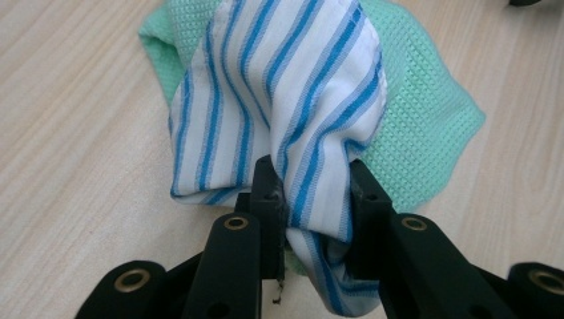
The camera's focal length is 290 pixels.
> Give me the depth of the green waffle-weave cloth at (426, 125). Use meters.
Close to 0.102 m.
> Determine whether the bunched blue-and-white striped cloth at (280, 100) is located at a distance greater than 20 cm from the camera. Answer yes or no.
no
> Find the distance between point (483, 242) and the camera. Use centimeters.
Roughly 15.0 cm from the viewpoint.
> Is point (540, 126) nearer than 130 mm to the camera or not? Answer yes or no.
no
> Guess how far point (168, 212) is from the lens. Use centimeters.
Depth: 13.4 cm.
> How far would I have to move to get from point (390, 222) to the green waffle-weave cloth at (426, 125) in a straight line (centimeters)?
Somewhere around 4.7 cm.
